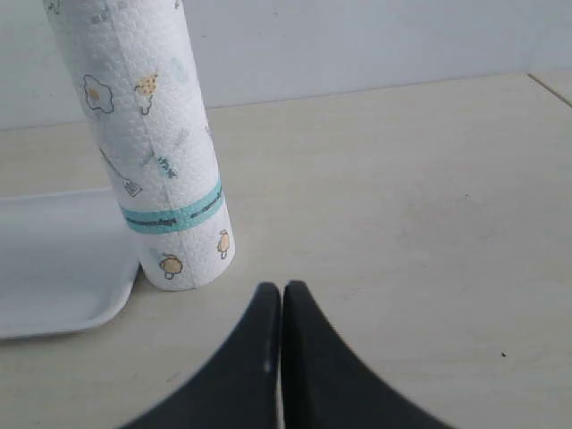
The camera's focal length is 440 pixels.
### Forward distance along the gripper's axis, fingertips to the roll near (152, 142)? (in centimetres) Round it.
Approximately 19 cm.

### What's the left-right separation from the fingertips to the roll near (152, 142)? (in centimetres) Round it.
Left by 9 cm.

